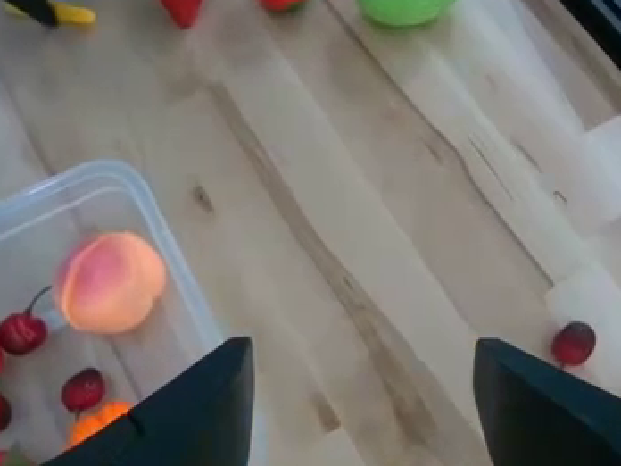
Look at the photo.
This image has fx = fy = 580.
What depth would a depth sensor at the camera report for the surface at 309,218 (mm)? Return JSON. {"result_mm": 346}
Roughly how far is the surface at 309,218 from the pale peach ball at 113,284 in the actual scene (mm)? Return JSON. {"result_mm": 118}
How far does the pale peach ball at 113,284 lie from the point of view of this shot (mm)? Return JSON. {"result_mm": 286}
